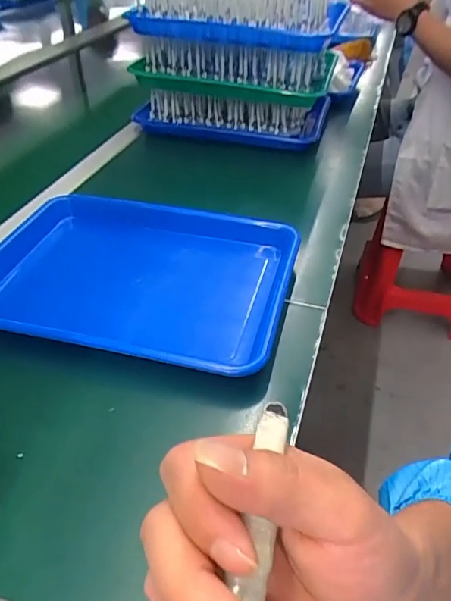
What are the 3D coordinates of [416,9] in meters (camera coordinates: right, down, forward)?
(0.444, -0.671, 1.117)

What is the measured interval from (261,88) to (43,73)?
2154 mm

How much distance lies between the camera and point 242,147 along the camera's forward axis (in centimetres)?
82.6

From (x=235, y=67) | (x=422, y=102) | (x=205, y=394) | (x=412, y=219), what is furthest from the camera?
(x=412, y=219)

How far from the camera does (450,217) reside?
126.0 cm

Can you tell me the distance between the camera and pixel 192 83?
80.1 centimetres

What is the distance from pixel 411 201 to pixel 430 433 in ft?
2.07

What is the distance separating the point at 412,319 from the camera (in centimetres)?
153.4

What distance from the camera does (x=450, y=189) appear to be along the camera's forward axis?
1181mm

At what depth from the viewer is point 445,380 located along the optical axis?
4.622ft

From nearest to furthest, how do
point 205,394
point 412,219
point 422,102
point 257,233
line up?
1. point 205,394
2. point 257,233
3. point 422,102
4. point 412,219

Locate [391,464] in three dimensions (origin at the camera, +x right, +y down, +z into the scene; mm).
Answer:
(435, 429, 1184)

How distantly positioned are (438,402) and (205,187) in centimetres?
95.5

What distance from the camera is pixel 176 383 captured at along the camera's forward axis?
16.55 inches

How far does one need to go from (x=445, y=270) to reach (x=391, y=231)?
2.051 ft

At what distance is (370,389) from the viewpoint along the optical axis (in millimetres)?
1332

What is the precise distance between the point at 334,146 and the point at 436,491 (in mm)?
701

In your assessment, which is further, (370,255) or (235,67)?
(370,255)

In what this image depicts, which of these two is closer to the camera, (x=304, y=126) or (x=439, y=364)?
(x=304, y=126)

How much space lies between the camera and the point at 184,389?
0.42 m

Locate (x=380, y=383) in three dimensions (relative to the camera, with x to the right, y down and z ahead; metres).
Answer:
(0.460, 0.249, 1.361)

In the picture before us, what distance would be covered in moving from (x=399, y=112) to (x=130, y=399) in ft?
4.32

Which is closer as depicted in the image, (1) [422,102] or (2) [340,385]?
(1) [422,102]
